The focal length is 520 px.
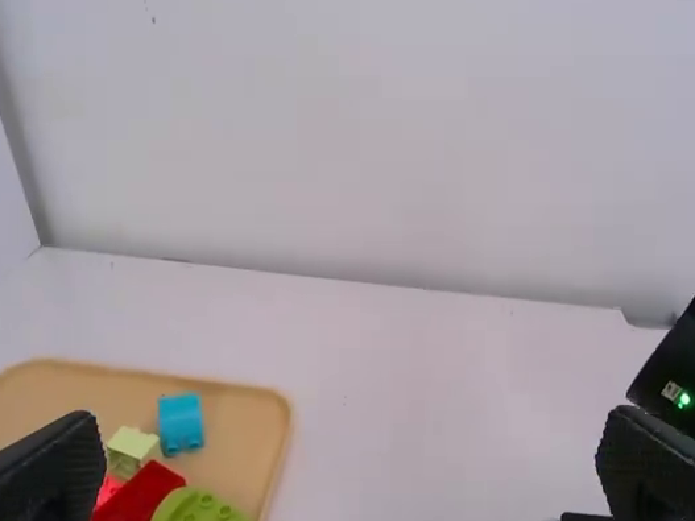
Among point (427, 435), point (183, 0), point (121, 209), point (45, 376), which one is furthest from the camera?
point (121, 209)

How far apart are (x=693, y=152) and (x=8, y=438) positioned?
672 mm

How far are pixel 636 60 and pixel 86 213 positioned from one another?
64.8 cm

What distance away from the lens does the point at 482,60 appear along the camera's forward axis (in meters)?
0.50

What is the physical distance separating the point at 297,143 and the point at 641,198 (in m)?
0.38

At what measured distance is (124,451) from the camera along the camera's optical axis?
363mm

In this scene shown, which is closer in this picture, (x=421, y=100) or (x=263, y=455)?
(x=263, y=455)

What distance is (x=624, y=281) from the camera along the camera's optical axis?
23.32 inches

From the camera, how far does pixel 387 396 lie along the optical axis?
46.1 cm

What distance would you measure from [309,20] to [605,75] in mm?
293

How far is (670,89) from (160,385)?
1.806 feet

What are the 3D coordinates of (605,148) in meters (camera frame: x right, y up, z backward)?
(0.266, 0.115, -0.522)

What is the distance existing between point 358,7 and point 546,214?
29.6cm

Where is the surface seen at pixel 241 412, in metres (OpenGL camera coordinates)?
(-0.089, -0.128, -0.437)

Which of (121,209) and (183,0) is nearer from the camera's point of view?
(183,0)

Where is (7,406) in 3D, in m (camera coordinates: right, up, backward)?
(-0.285, -0.122, -0.431)

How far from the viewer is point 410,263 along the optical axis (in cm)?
62.3

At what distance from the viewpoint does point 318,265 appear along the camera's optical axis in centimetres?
64.5

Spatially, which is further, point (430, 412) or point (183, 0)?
point (183, 0)

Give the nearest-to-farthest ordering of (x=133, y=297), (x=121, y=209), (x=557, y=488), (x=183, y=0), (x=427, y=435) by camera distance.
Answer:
1. (x=557, y=488)
2. (x=427, y=435)
3. (x=183, y=0)
4. (x=133, y=297)
5. (x=121, y=209)

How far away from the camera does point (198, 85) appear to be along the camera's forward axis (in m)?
0.55

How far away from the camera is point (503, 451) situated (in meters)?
0.41

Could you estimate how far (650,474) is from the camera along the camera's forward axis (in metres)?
0.08
